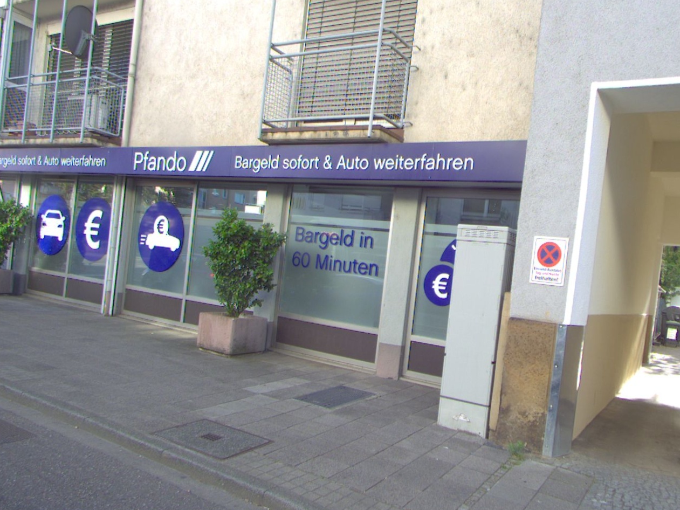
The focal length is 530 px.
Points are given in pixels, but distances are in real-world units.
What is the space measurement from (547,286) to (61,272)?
10.2 m

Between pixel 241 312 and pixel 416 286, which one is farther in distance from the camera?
pixel 241 312

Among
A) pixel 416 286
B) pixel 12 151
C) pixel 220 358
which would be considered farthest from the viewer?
pixel 12 151

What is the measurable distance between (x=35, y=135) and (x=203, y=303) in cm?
562

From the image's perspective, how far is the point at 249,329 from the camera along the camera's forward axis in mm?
7503

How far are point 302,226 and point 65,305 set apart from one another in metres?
5.65

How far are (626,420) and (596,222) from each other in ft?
9.64

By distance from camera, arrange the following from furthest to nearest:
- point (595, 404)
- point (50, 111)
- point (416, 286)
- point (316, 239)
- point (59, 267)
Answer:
point (59, 267), point (50, 111), point (316, 239), point (416, 286), point (595, 404)

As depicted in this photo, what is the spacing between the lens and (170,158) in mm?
8895

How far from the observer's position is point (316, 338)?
765 cm

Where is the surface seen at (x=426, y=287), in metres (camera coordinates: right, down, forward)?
(1.11, 0.40, 6.73)

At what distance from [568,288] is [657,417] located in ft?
10.9

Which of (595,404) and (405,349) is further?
(405,349)

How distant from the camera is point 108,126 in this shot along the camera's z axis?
1051 cm

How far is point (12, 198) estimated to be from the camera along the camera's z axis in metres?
11.7

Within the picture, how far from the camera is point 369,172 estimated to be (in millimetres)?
6733

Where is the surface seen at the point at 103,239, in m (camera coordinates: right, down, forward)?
(-4.42, -0.26, 10.78)

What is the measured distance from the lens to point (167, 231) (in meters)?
9.78

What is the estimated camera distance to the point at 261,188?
9.58m

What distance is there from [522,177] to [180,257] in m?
6.25

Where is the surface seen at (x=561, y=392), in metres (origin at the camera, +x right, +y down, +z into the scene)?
(1.86, 1.11, 4.23)

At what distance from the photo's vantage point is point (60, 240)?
11595 millimetres

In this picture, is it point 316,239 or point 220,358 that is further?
point 316,239
